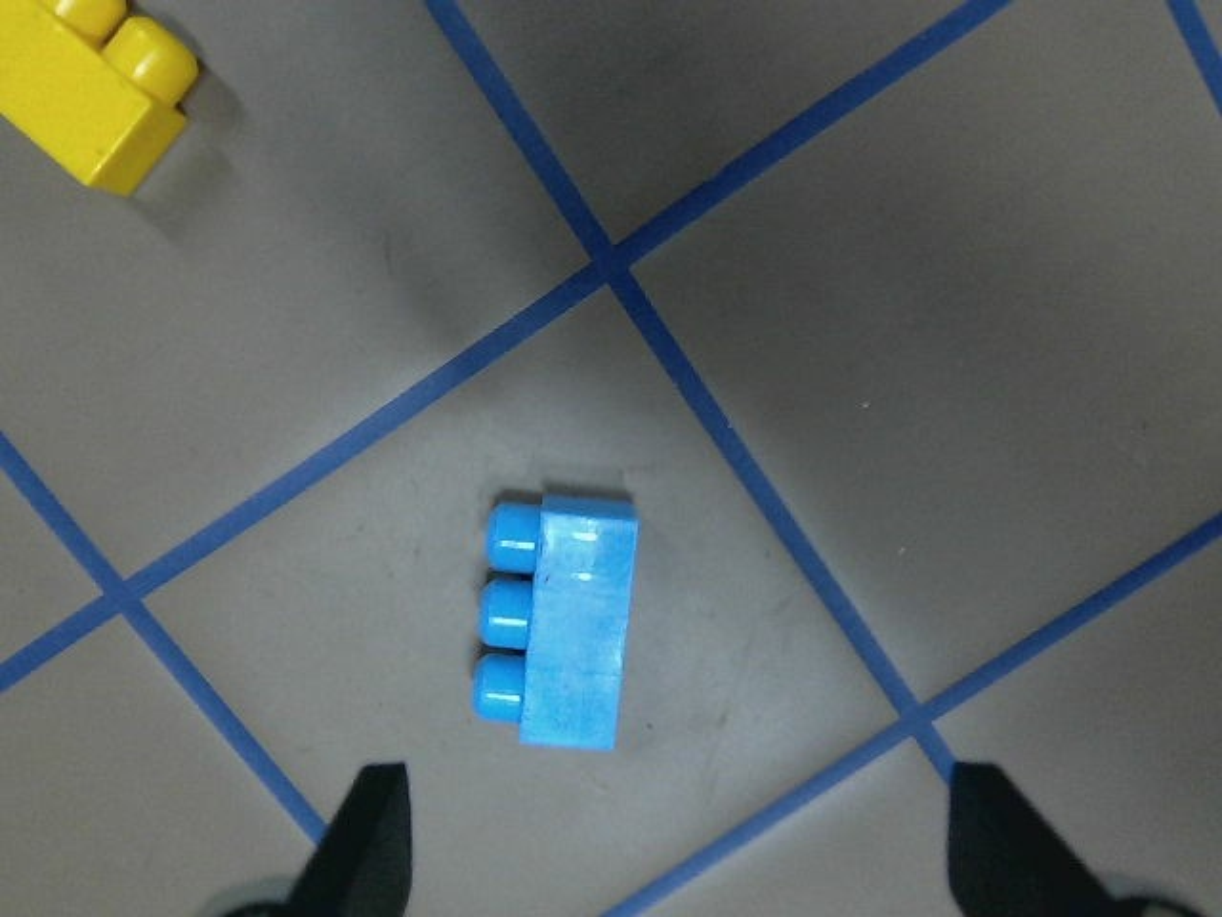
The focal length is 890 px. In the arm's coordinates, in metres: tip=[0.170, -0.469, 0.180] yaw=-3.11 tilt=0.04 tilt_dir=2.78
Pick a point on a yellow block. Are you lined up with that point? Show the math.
Yellow block: pixel (96, 100)
Where the gripper would land: (634, 555)
Offset right in the picture ≈ -0.177 m
Offset up in the picture ≈ 0.164 m
Picture right, in the arm's axes = (cos(yaw), sin(yaw)) = (cos(-3.11), sin(-3.11)) = (-1.000, -0.032)
Picture up, in the arm's axes = (-sin(yaw), cos(yaw)) = (0.032, -1.000)
Move = offset right · picture right + offset up · picture up = -0.177 · (-1.000, -0.032) + 0.164 · (0.032, -1.000) = (0.182, -0.158) m
Goal = tip + move = (0.170, -0.469) + (0.182, -0.158) = (0.352, -0.627) m
Distance to move = √(0.182² + (-0.158)²) = 0.241 m
Lined up (within 0.02 m)? 0.241 ≥ 0.02, so no
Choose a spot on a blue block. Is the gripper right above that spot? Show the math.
Blue block: pixel (566, 616)
Where the gripper would land: (634, 555)
Offset right in the picture ≈ -0.026 m
Offset up in the picture ≈ -0.023 m
Picture right, in the arm's axes = (cos(yaw), sin(yaw)) = (cos(-3.11), sin(-3.11)) = (-1.000, -0.032)
Picture up, in the arm's axes = (-sin(yaw), cos(yaw)) = (0.032, -1.000)
Move = offset right · picture right + offset up · picture up = -0.026 · (-1.000, -0.032) + (-0.023) · (0.032, -1.000) = (0.025, 0.024) m
Goal = tip + move = (0.170, -0.469) + (0.025, 0.024) = (0.195, -0.445) m
Distance to move = √(0.025² + 0.024²) = 0.035 m
Lined up (within 0.02 m)? 0.035 ≥ 0.02, so no
